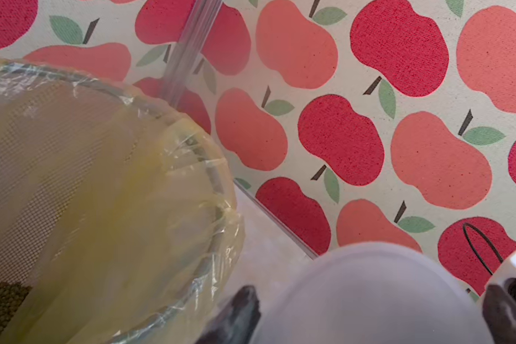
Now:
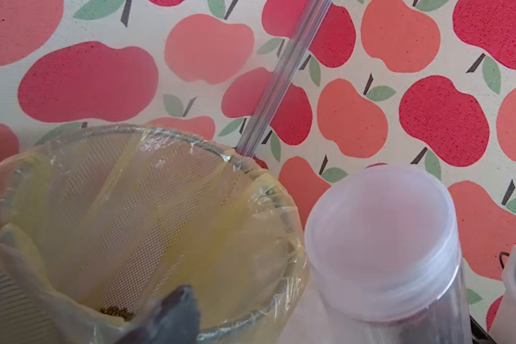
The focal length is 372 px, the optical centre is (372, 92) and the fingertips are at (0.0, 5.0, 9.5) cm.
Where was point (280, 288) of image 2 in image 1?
[201, 270]
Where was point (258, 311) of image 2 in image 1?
[168, 308]
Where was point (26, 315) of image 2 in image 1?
out of view
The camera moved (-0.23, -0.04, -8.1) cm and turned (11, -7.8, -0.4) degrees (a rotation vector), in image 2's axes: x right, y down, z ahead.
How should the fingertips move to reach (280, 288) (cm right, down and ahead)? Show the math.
In image 1: (201, 270)
Lens distortion: small
With the camera's turn undone = (201, 270) rotated by (-11, 7.8, 0.4) degrees = (242, 353)
Shift in y = 353 − 288 = 65 px
Pixels from centre = 353 − 92 = 261 px
Depth = (focal length × move down − pixels from centre × move ahead) ÷ shift = (372 × (-0.04) − 261 × (-8.1)) ÷ 65 = (-14.88 − (-2114.1)) ÷ 65 = 2099.22 ÷ 65 = 32.3 cm
Right of the camera ≈ -8.0 cm
Down from the camera ≈ 16.0 cm
From the fingertips = (right, down, depth) − fingertips = (-8.0, 16.0, 32.3) − (0.0, 5.0, 9.5) = (-8.0, 11.0, 22.8) cm
Is that point where the fingertips would close? no
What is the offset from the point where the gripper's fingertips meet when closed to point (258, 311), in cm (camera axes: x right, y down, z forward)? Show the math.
In image 1: (168, 308)
Lens distortion: small
With the camera's turn undone = (168, 308) rotated by (-11, 7.8, 0.4) degrees = (205, 395)
Shift in y = 395 − 311 = 84 px
Pixels from centre = 395 − 92 = 303 px
Depth = (focal length × move down − pixels from centre × move ahead) ÷ shift = (372 × (-0.04) − 303 × (-8.1)) ÷ 84 = (-14.88 − (-2454.3)) ÷ 84 = 2439.42 ÷ 84 = 29.0 cm
Right of the camera ≈ -8.9 cm
Down from the camera ≈ 16.0 cm
From the fingertips = (right, down, depth) − fingertips = (-8.9, 16.0, 29.0) − (0.0, 5.0, 9.5) = (-8.9, 11.0, 19.5) cm
Is that point where the fingertips would close? no
